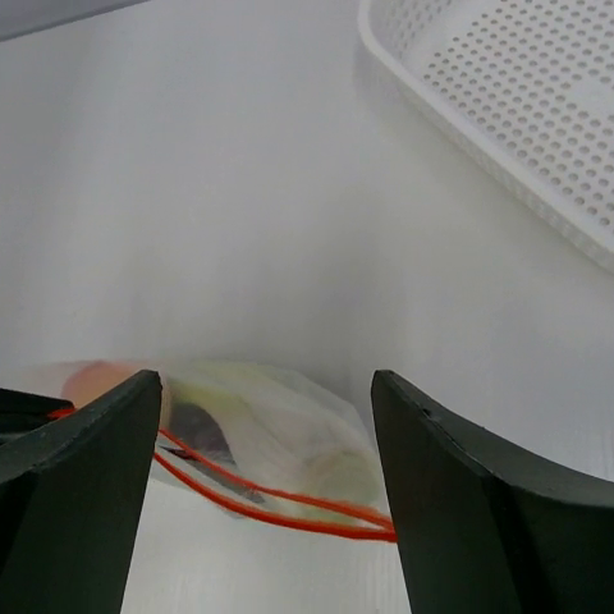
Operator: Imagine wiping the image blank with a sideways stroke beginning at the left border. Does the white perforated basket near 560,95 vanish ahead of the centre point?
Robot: No
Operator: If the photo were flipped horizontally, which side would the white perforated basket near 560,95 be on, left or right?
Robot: Left
